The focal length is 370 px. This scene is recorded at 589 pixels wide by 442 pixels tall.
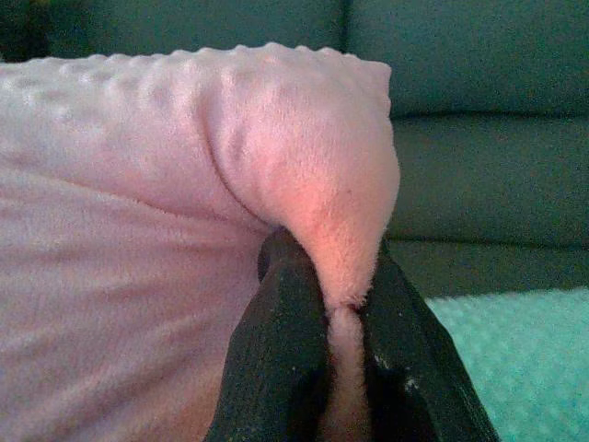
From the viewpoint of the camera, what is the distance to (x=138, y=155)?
102 millimetres

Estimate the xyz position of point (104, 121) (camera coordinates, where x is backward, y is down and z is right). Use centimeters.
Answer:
(-10.6, -2.7, -5.5)

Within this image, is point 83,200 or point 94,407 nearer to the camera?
point 94,407

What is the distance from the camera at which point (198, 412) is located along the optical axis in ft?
0.268

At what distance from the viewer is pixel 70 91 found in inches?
4.73

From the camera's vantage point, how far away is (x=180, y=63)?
123 mm

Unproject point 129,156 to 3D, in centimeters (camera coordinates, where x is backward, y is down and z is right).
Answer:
(-10.2, -1.7, -4.6)

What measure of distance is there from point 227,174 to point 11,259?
0.177 ft

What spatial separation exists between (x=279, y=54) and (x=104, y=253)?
0.281 feet

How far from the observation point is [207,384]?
3.42 inches

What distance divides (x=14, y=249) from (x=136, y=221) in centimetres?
2.8

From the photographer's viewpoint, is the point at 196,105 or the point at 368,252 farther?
the point at 196,105

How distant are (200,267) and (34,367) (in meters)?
0.042

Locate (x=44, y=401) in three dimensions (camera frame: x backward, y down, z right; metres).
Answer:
(-0.073, 0.036, -0.049)

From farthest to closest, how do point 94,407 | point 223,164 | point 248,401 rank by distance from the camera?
point 223,164 > point 94,407 > point 248,401

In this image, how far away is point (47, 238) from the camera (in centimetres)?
9.1

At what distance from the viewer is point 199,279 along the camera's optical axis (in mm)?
101

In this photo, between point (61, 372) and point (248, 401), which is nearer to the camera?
point (248, 401)

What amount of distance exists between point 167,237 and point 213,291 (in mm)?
20

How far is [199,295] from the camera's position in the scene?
0.325ft

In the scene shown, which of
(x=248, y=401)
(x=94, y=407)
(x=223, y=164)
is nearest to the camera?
(x=248, y=401)

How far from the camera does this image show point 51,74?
0.437ft
